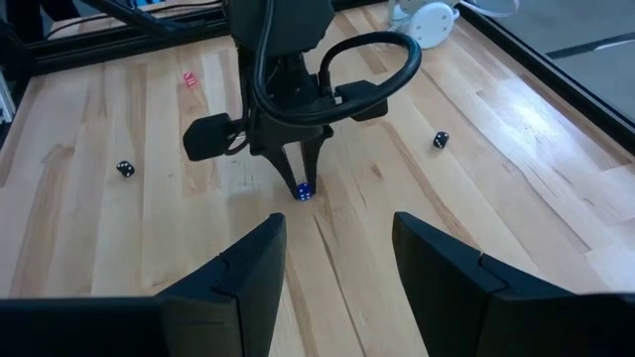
For the fingertips to be even with the blue die, the arm must advance 22 centimetres.
The blue die is positioned to the gripper's left.
